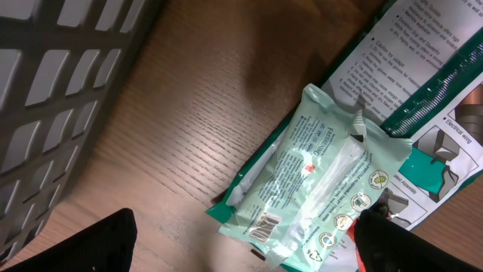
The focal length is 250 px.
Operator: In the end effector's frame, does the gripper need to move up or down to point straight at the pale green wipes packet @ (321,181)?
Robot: down
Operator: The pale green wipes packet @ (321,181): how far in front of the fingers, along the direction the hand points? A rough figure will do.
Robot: about 65 mm
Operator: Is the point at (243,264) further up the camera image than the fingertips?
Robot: no
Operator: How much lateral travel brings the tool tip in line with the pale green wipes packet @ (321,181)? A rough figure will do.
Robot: 53 mm to the right
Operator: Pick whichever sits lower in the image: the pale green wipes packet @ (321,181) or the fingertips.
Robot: the fingertips
